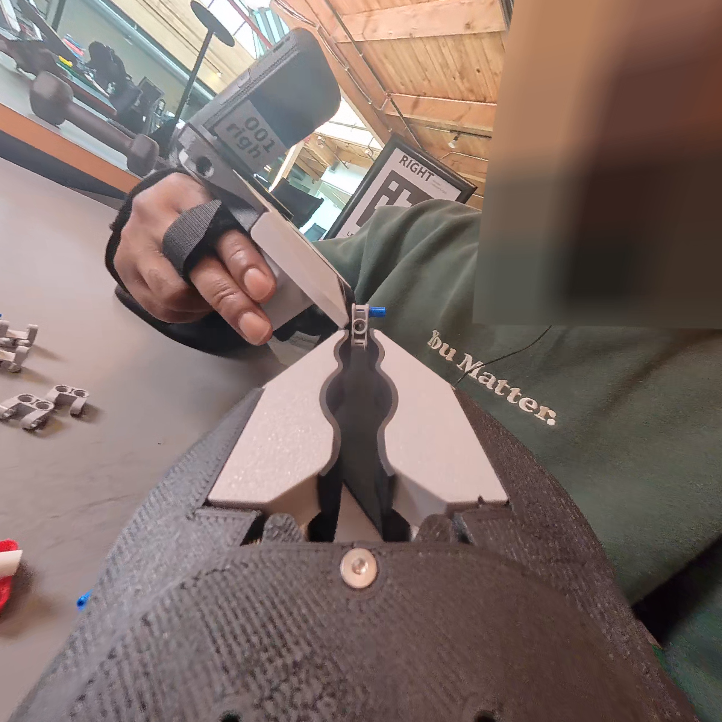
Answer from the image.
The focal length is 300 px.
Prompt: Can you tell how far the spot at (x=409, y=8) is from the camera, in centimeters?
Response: 330.6 centimeters

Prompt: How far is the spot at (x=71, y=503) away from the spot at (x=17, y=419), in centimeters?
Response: 5.8 centimeters

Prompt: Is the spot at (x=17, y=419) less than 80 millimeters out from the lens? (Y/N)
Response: N

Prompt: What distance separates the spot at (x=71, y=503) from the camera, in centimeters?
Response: 13.8 centimeters

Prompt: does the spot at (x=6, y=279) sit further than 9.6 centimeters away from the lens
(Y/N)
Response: Y

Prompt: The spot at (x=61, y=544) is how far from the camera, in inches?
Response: 4.9 inches

